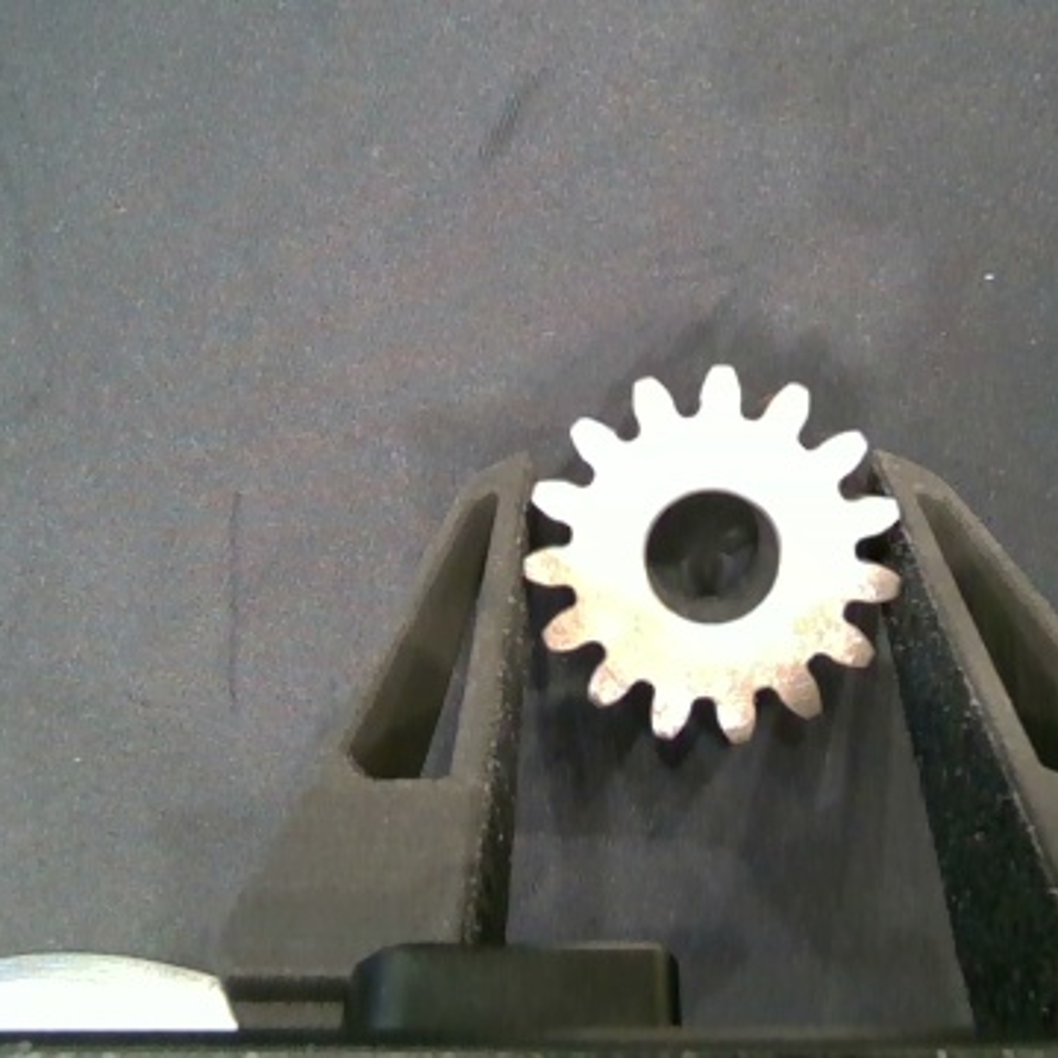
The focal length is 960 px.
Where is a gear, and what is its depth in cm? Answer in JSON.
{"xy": [709, 568], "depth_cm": 12.4}
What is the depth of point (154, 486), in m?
0.14
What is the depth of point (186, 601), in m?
0.14
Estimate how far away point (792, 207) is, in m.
0.13
